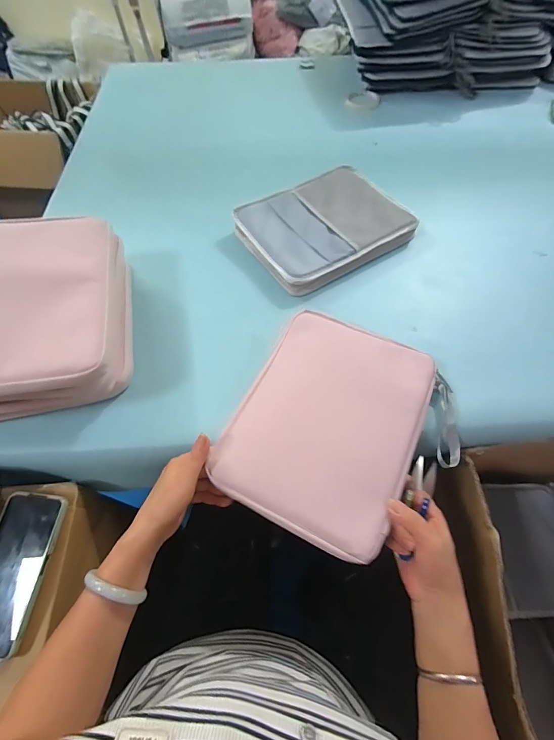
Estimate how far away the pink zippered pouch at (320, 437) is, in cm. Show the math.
Edges: (378, 335), (282, 528)
Actual span ≈ 27.9 cm
Span in the image = √((378 − 282)² + (528 − 335)²) = 216 px
Focal length ≈ 340 px
Distance = focal length × actual span / span in the image = 340 × 27.9 / 216 = 43.9 cm
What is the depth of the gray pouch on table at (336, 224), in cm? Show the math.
Edges: (233, 214), (418, 223)
Actual span ≈ 34.6 cm
Span in the image = √((418 − 233)² + (223 − 214)²) = 185 px
Distance = focal length × actual span / span in the image = 340 × 34.6 / 185 = 63.6 cm
